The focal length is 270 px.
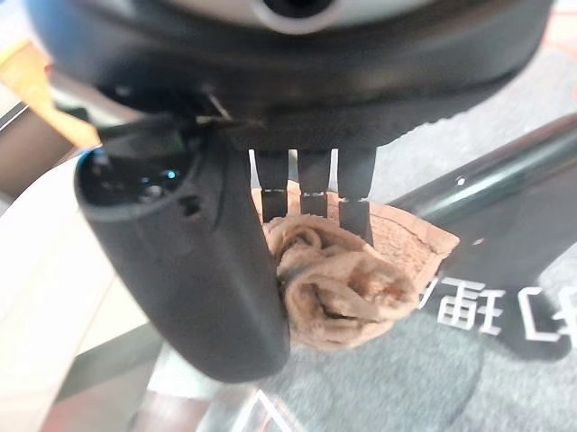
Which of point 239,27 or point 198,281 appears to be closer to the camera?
point 239,27

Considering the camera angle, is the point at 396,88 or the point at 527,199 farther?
the point at 527,199

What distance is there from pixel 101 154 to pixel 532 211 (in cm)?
22.6

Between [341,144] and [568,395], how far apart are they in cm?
48.6

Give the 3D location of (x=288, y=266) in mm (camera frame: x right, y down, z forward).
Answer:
(-1, 14, 91)

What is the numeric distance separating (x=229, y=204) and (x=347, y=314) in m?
0.053

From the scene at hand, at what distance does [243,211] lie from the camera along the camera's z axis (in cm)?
6.9

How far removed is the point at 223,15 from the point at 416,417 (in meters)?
0.509

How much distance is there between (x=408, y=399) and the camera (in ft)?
1.345

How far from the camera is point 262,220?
124mm

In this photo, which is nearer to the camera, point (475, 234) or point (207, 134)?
point (207, 134)

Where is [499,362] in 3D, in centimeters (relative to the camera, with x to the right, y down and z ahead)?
(29.6, 19.5, 38.3)

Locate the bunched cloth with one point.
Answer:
(339, 283)

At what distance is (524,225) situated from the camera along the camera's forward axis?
0.562 feet

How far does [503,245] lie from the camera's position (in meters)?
0.170

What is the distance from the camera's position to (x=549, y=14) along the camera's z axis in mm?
45

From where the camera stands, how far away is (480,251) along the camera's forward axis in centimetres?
17.1

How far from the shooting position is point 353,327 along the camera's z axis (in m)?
0.090
